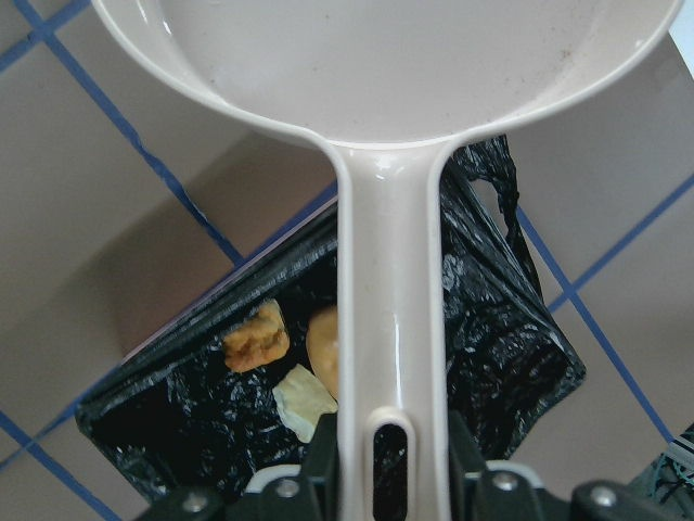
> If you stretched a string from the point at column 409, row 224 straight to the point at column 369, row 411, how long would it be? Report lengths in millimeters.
Approximately 58 millimeters.
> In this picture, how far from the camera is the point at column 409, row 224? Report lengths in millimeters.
Depth: 156 millimeters.
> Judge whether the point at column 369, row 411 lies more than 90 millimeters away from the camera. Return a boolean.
True
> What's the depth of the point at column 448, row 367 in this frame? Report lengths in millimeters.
Close to 402 millimeters.
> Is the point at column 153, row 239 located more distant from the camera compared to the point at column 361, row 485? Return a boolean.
True
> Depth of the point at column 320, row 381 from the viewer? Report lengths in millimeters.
393 millimeters, roughly.
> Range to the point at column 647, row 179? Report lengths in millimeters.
Depth: 503 millimeters.
